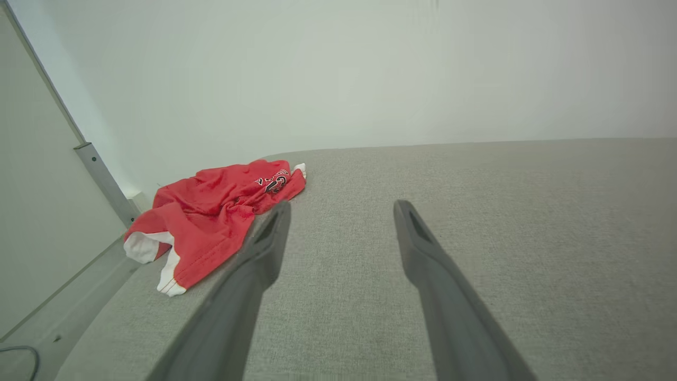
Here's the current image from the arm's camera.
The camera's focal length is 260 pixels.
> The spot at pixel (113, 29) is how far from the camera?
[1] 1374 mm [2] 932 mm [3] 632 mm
3
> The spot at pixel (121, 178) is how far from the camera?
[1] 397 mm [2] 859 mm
2
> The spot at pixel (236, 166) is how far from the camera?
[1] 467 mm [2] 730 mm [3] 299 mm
1
